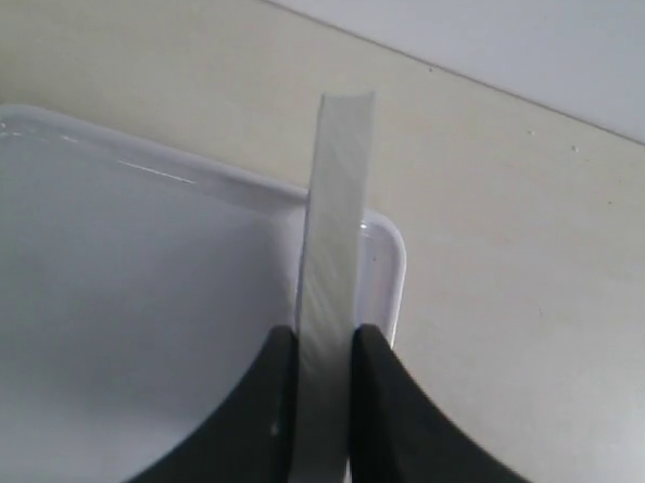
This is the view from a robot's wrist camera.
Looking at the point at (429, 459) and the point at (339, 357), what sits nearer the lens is the point at (429, 459).
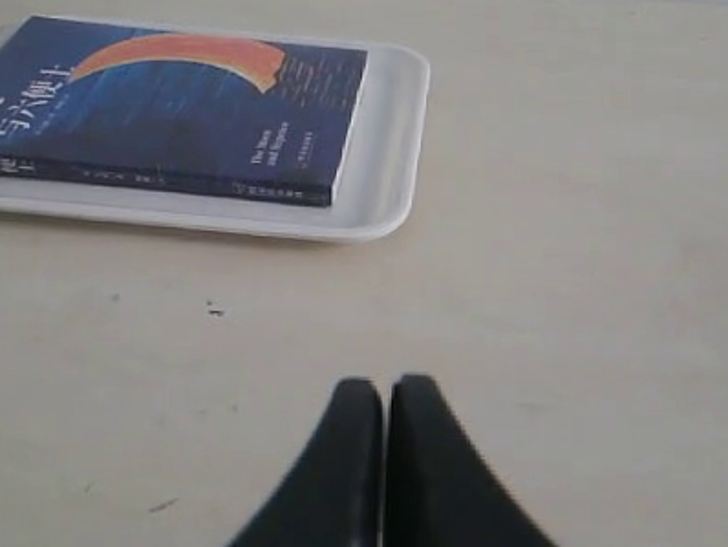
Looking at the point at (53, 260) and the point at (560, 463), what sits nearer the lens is the point at (560, 463).
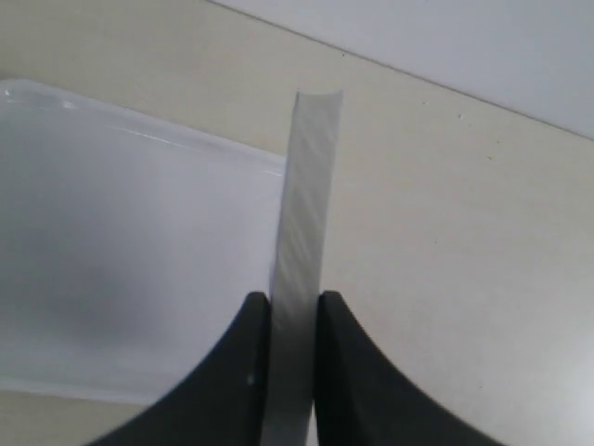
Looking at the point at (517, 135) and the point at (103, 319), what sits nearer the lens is the point at (103, 319).
